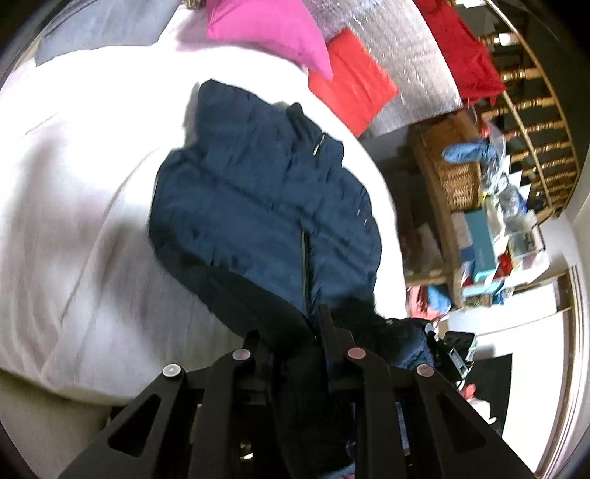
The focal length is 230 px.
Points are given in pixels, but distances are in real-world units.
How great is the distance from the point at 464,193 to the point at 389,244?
1.594ft

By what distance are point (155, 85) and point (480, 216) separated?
1195 mm

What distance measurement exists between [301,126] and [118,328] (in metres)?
0.437

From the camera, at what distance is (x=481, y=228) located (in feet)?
2.485

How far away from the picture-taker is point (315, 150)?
419mm

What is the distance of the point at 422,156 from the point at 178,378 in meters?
1.138

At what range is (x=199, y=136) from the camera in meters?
0.237

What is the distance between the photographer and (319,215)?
0.399m

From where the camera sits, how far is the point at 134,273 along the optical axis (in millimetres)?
173

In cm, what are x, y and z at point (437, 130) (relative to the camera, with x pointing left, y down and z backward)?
(-64.7, -55.1, -76.0)

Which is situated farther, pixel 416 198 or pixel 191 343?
pixel 416 198

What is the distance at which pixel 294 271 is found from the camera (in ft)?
1.042

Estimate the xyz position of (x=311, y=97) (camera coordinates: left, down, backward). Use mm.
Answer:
(-52, -471, -567)

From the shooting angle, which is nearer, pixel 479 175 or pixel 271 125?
pixel 271 125

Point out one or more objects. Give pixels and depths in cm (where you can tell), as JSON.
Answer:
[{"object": "red pillow", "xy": [350, 80], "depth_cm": 66.2}, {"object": "white bed", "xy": [73, 220]}, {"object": "silver quilted sheet", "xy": [405, 62]}]

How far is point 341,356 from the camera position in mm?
78

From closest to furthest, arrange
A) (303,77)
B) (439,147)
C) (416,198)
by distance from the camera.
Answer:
(303,77), (439,147), (416,198)

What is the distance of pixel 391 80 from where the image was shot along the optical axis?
720mm
